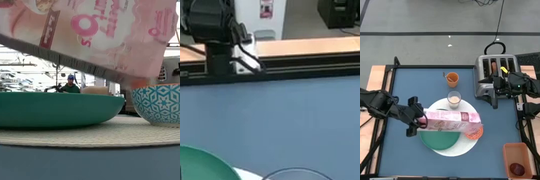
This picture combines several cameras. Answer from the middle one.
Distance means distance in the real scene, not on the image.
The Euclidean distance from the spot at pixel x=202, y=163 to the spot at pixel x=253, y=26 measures 217.4 cm.
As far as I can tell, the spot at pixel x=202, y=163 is 48.9 cm from the camera.
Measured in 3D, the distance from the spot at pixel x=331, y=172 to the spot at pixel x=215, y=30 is 32.5 cm.
